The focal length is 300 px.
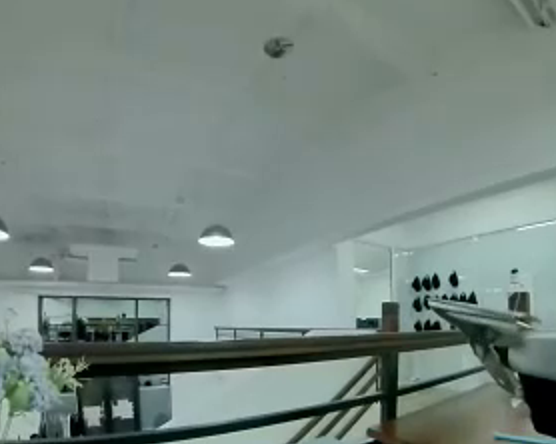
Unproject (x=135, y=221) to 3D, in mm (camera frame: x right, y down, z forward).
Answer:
(-2694, -110, 5560)

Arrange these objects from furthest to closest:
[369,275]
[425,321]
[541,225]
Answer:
[369,275], [425,321], [541,225]

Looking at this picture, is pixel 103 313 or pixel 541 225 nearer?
pixel 541 225

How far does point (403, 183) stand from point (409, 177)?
0.313 feet

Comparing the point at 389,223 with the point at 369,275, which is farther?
the point at 369,275

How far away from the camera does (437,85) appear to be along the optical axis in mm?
3183

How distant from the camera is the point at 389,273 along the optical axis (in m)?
5.02

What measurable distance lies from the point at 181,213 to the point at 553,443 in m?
5.70

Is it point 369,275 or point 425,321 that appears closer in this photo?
point 425,321

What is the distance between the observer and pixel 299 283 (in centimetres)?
457.7

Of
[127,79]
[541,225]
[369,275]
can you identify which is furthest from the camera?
[369,275]

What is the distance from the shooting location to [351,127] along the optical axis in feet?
13.20

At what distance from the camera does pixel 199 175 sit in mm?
4617

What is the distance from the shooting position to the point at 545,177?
2.23 m

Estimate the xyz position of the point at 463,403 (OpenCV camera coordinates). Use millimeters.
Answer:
(749, 676, 927)

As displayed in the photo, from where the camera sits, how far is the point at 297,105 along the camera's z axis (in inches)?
142.04

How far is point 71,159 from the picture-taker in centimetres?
373.5

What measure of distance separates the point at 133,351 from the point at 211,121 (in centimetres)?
345.4

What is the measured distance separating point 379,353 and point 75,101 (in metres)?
3.68

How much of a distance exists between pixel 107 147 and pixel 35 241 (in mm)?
3052

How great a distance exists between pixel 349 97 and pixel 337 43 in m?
0.79

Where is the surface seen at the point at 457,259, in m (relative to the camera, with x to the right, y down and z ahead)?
(2.854, 0.466, 4.409)

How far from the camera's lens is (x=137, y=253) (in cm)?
580.0
